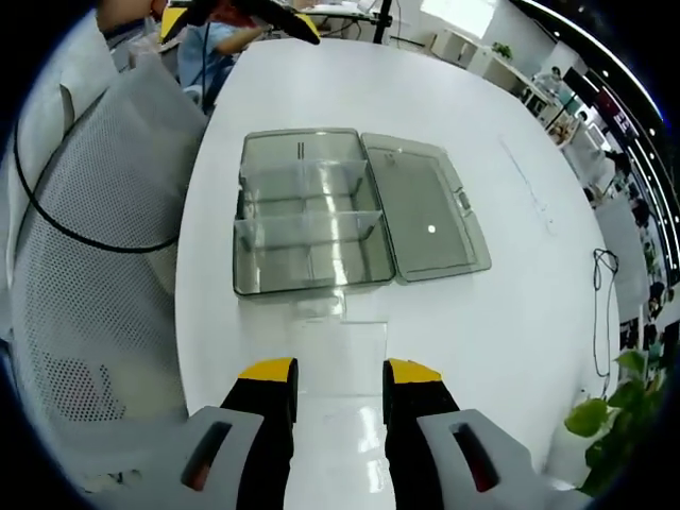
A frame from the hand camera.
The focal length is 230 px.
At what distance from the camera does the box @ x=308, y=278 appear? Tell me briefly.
191 millimeters.
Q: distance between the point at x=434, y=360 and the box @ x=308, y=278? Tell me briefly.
Around 139 millimeters, point to point.
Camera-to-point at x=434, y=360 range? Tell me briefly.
The point at x=434, y=360 sits about 182 millimeters away.
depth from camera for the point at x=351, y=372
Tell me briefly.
Maybe 170 millimeters.
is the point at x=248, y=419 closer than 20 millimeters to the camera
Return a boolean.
False
